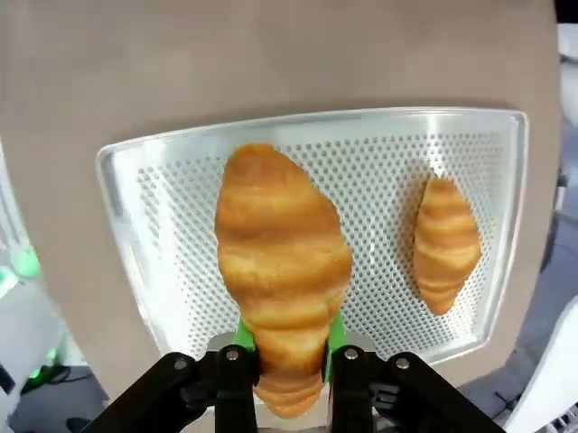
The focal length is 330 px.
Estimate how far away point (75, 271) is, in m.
0.272
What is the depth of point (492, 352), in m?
0.406
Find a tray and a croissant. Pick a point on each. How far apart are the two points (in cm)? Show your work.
Tray: pixel (379, 172), depth: about 27.5 cm
Croissant: pixel (284, 262), depth: about 10.3 cm
Gap across the image: about 9.7 cm
Depth gap = 27.5 - 10.3 = 17.2 cm
Distance = sqrt(gap across the image^2 + depth gap^2) = sqrt(9.7^2 + 17.2^2) = 19.7 cm
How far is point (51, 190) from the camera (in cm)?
24.0
